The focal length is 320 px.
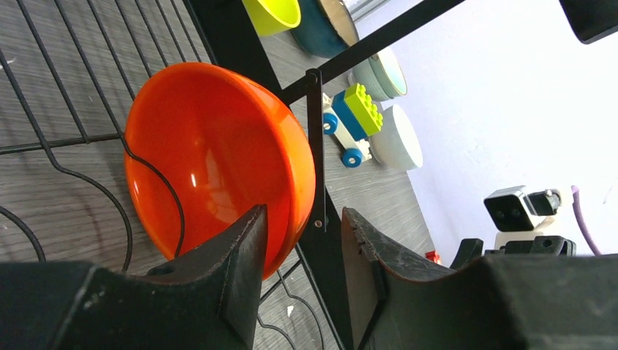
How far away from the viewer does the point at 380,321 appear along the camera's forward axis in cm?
6.8

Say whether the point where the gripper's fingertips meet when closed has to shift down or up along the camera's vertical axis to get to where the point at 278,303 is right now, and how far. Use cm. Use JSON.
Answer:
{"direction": "down", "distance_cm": 8.4}

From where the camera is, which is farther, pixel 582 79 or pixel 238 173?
pixel 582 79

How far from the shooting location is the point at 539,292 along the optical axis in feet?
0.105

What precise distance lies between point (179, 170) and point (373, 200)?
35.7 cm

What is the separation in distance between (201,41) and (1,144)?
7.19 inches

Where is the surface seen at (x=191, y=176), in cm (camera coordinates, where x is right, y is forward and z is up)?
(-7.1, 18.9, 0.0)

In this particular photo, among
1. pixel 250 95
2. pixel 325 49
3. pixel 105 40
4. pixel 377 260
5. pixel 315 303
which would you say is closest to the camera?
pixel 377 260

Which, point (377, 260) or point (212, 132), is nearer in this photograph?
point (377, 260)

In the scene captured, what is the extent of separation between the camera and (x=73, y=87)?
0.590 feet

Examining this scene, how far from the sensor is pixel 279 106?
0.139 m

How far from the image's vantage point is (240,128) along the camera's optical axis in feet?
0.581

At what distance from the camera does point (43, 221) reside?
5.79 inches

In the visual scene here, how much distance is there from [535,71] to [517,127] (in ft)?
0.359

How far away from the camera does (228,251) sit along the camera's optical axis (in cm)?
8.8

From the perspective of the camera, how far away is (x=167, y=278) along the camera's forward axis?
0.216 feet

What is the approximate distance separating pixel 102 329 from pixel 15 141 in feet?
0.550

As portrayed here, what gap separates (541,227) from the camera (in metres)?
0.303

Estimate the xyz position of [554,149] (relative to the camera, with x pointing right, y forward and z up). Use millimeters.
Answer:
(465, 588, 53)

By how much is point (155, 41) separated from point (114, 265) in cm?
16.5

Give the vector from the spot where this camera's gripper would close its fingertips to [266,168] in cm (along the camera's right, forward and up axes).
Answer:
(-2.2, 3.2, 2.3)

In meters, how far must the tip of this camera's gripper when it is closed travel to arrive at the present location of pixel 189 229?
0.077

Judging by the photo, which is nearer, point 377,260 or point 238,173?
point 377,260

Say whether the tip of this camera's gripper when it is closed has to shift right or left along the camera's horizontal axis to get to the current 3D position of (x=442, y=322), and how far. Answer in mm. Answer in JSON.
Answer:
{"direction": "right", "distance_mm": 22}

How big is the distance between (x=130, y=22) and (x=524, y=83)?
674mm

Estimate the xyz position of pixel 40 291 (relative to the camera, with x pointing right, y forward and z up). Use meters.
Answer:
(-0.028, 0.032, -0.012)

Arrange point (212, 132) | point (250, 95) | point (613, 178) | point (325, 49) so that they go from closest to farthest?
point (250, 95) < point (212, 132) < point (325, 49) < point (613, 178)
